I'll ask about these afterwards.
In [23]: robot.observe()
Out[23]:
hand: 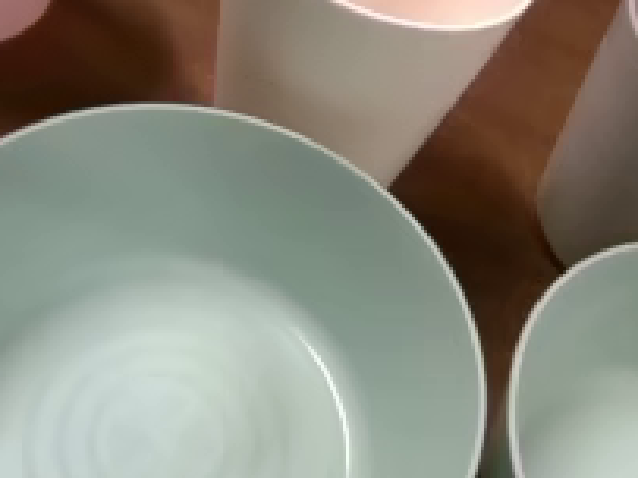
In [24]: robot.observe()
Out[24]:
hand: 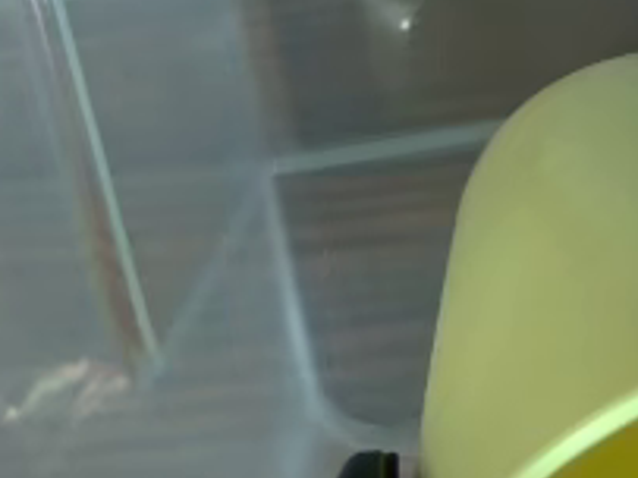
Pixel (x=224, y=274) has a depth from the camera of 23.0 centimeters.
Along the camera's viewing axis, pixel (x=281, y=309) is 23.3 centimeters out.
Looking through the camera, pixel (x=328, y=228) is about 22.4 centimeters away.
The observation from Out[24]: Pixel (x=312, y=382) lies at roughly 24.0 centimeters from the camera.
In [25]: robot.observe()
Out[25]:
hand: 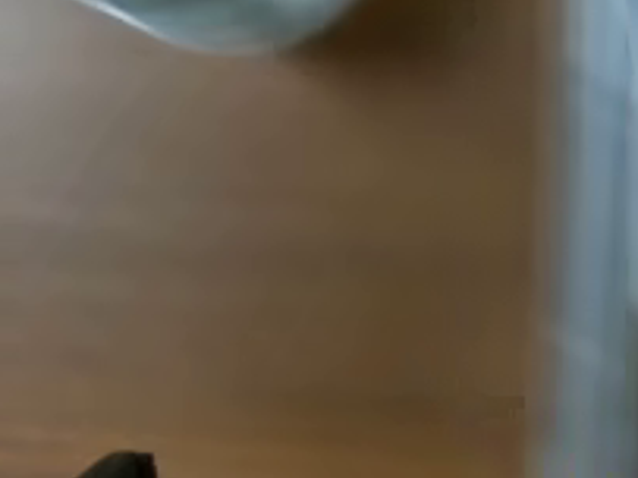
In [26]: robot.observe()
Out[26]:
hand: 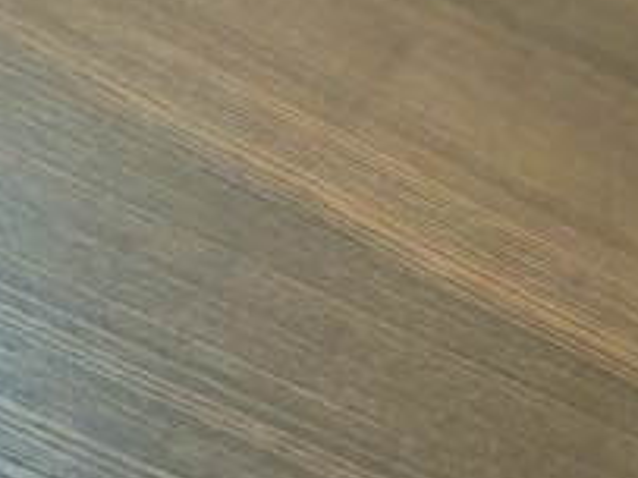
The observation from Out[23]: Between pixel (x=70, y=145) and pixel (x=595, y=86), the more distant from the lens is pixel (x=595, y=86).
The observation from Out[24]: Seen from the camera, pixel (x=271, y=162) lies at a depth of 21.9 centimeters.
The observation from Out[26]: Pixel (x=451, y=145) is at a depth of 34.3 centimeters.
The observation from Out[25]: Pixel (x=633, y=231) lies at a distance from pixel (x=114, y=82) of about 16.2 centimeters.
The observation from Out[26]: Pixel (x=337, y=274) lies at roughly 29.7 centimeters from the camera.
